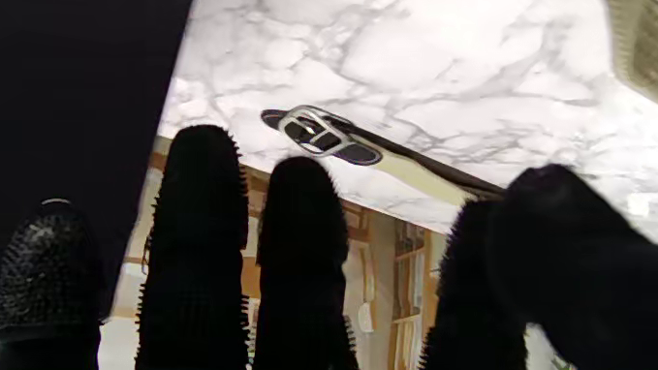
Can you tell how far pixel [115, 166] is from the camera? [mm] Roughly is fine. 168
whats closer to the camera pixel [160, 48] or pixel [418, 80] pixel [160, 48]
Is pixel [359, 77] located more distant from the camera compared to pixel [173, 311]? yes
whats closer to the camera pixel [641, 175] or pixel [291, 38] pixel [291, 38]
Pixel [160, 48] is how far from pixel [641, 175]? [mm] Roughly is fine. 319
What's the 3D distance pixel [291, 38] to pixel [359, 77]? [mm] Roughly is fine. 49
